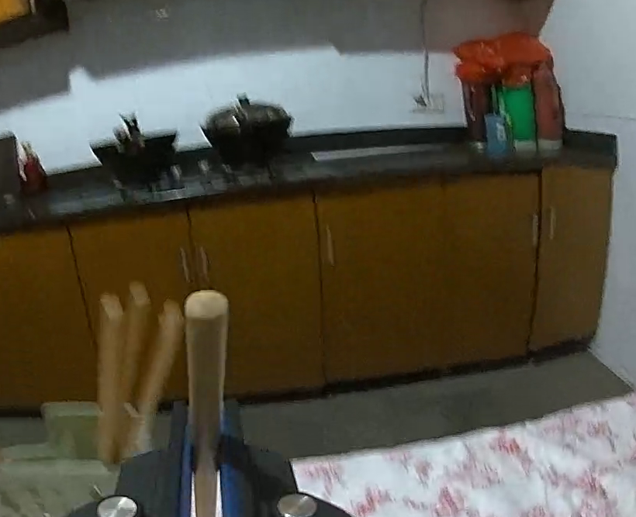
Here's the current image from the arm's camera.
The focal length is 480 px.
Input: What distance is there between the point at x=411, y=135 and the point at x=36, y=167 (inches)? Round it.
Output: 62 in
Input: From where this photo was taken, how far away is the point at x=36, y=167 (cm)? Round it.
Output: 171 cm
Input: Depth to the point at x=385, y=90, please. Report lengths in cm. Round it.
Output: 192 cm
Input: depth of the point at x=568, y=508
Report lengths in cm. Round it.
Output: 35 cm
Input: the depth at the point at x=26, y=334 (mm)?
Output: 1381 mm
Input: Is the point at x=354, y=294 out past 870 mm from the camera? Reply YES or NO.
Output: YES
